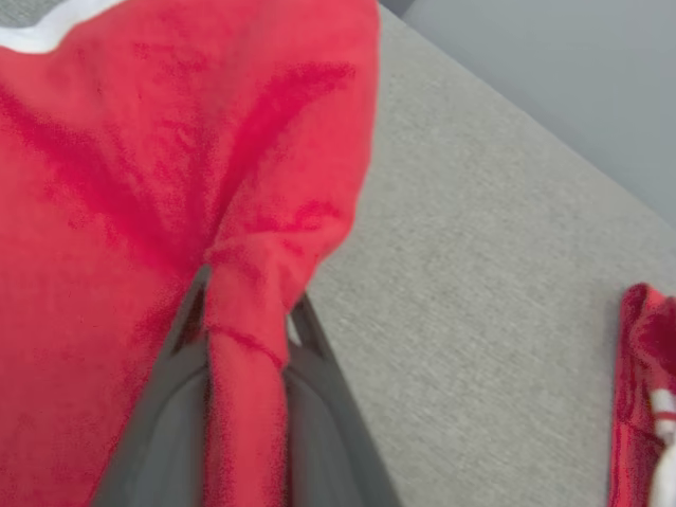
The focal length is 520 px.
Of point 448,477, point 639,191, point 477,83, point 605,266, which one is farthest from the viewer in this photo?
point 639,191

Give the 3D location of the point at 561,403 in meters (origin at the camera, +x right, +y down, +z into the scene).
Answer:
(0.086, 0.059, 0.219)

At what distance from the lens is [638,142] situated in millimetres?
543

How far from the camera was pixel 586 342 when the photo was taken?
0.237 meters

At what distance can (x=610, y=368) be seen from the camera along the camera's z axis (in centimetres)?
23.8

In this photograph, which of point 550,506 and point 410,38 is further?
point 410,38

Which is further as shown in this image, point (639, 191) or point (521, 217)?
point (639, 191)

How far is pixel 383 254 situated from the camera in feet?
0.670

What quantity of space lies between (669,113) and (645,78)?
0.041 metres

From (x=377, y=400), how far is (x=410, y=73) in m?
0.152

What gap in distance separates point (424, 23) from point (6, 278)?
0.518 m

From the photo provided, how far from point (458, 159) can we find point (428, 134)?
0.017 metres

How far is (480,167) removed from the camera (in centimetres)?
24.6

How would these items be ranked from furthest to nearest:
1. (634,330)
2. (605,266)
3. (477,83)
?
(477,83)
(605,266)
(634,330)

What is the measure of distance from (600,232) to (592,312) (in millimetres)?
45

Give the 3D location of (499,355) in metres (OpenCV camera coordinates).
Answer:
(0.062, 0.039, 0.214)

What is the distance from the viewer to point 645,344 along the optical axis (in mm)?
231

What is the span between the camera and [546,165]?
26.9 centimetres

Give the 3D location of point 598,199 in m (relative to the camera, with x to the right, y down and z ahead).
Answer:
(0.128, -0.027, 0.280)

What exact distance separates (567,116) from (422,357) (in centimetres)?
44.3

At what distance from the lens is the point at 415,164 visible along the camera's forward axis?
0.228 metres

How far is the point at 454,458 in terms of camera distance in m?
0.191
